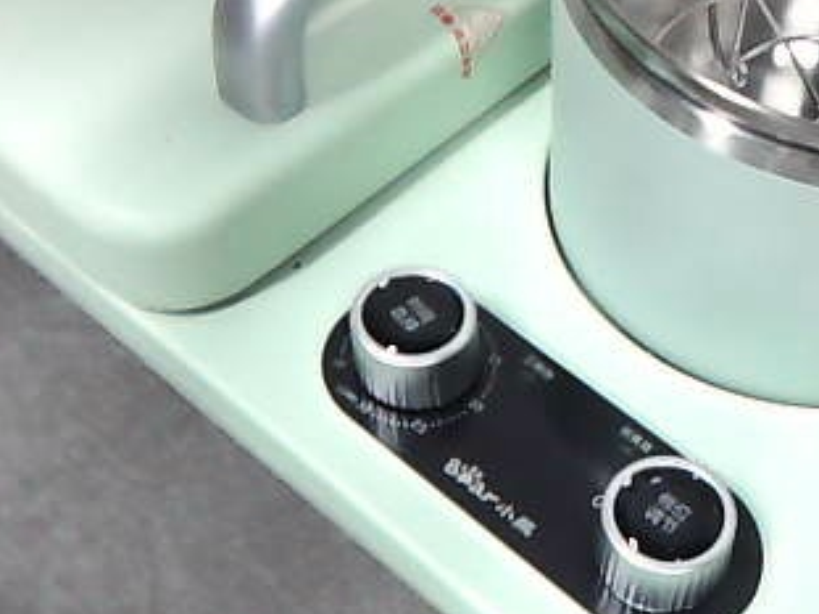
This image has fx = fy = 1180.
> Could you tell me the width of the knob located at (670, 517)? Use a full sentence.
Edge to edge, the knob located at (670, 517) spans 3.1 centimetres.
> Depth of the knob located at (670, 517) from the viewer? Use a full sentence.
The knob located at (670, 517) has a depth from the camera of 28.3 centimetres.
